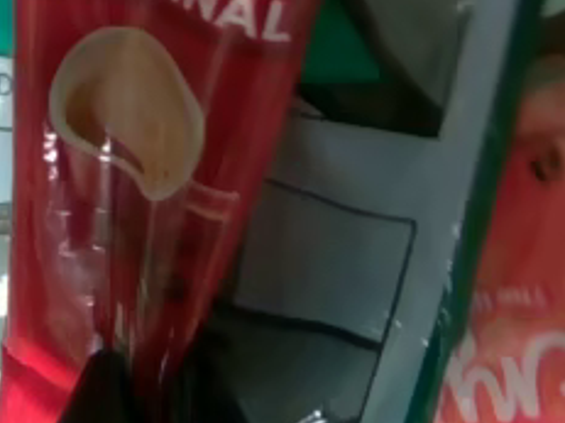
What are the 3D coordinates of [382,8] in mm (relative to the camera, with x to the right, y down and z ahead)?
(11, -22, 89)

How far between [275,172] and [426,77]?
0.067ft

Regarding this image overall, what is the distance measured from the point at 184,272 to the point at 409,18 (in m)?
0.038

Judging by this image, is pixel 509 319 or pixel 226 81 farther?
pixel 509 319

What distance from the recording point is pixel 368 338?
102mm

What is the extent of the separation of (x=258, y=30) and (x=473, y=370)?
0.053 metres

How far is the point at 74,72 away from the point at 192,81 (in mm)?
13

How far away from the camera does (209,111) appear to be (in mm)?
83

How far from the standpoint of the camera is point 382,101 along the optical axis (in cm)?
9.3

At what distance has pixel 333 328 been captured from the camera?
3.98 inches

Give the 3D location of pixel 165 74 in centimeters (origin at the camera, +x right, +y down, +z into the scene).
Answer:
(-1.2, -1.4, 8.1)

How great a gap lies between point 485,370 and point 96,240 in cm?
5.2

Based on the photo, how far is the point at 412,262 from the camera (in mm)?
100

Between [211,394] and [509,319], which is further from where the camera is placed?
[509,319]

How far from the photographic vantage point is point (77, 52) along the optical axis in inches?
3.17

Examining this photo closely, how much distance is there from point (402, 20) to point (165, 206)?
33 millimetres

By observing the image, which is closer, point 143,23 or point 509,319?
point 143,23

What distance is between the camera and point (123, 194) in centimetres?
8.5

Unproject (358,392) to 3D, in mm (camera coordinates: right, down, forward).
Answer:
(9, 22, 105)

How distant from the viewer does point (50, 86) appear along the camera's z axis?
8.2 centimetres

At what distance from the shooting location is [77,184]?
0.085m
